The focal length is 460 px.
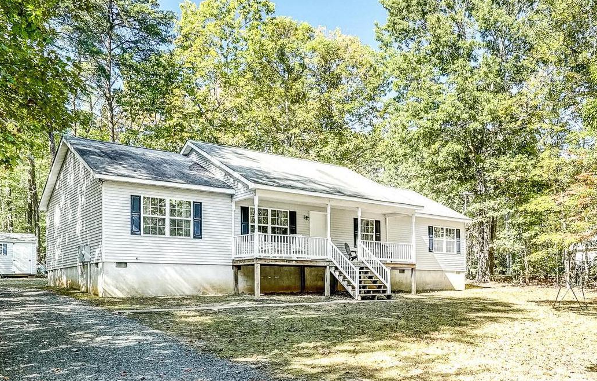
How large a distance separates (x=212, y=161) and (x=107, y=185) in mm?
4625

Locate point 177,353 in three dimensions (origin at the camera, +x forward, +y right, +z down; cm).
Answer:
(695, -184, 247)

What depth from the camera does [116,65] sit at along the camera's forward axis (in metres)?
28.5

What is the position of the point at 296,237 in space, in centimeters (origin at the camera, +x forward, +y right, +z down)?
(1706, -9, 172)

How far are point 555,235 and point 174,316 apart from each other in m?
15.3

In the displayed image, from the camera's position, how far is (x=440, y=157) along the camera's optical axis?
2767cm

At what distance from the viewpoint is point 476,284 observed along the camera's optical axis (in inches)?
1077

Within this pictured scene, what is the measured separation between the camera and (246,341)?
312 inches

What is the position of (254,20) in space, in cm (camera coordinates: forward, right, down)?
(3192, -313, -1194)

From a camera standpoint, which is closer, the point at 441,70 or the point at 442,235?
the point at 442,235

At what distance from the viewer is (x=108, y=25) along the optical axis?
27547 millimetres

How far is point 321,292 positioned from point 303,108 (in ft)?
51.6

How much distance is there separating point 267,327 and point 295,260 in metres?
7.17

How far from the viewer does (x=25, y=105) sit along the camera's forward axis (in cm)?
712

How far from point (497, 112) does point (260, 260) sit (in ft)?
57.1

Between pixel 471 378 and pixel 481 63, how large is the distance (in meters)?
25.7

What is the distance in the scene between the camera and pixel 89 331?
8.40 metres

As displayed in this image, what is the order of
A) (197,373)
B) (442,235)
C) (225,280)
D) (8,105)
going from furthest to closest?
1. (442,235)
2. (225,280)
3. (8,105)
4. (197,373)

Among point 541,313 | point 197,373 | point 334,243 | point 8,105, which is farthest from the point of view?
point 334,243

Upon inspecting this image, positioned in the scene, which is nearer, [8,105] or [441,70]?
[8,105]

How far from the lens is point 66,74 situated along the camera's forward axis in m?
7.39

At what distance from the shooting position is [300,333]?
8.81m

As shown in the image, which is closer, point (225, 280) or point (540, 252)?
point (225, 280)
